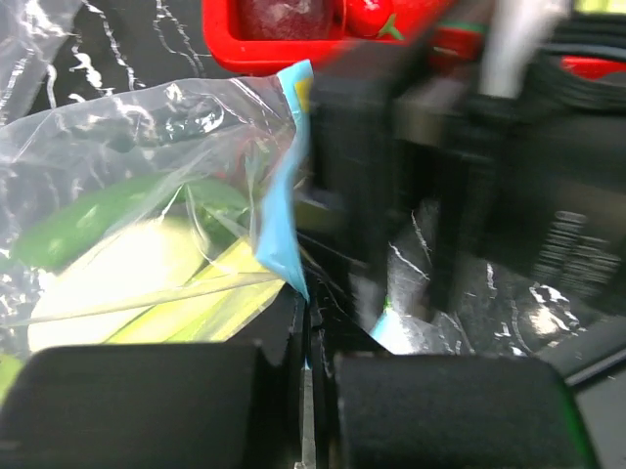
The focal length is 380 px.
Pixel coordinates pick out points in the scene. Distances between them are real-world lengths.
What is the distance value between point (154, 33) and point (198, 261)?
0.592 ft

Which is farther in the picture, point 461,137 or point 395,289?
point 395,289

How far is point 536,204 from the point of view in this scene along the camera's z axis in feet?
0.303

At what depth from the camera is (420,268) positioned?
290mm

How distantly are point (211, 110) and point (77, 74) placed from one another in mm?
104

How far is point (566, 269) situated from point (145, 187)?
10.39 inches

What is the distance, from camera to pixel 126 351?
3.6 centimetres

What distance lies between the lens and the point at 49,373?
0.035m

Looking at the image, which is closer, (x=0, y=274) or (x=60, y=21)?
(x=0, y=274)

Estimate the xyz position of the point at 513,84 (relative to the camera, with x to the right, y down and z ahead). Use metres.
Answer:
(0.041, -0.032, 0.077)

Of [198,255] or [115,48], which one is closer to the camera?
[198,255]

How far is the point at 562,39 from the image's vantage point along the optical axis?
91mm

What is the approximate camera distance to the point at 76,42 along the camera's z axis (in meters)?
0.282

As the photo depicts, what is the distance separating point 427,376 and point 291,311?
71mm

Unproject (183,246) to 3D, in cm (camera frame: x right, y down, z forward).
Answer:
(-8.4, 0.6, 24.5)

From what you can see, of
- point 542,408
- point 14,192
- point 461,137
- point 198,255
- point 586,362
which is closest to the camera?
point 542,408

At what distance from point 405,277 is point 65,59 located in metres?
0.304

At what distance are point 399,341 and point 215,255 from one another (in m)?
0.151

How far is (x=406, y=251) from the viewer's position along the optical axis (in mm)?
290

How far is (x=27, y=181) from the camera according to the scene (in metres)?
0.274

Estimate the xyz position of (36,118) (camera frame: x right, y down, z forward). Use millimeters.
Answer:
(-205, -88, 279)

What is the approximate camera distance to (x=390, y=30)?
27.7 cm

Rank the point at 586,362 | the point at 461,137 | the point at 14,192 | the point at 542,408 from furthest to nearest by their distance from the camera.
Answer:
the point at 586,362, the point at 14,192, the point at 461,137, the point at 542,408
